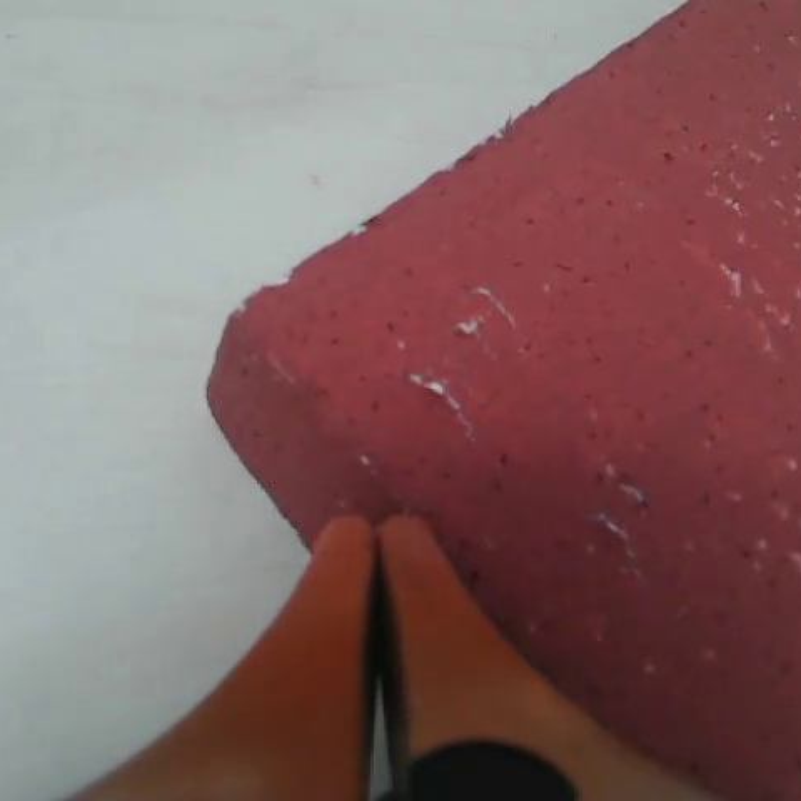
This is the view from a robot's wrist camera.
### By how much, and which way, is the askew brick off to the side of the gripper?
From here, 4.0 cm right.

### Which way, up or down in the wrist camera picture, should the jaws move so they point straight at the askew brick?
Up.

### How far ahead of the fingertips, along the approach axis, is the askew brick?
It's 3.3 cm.

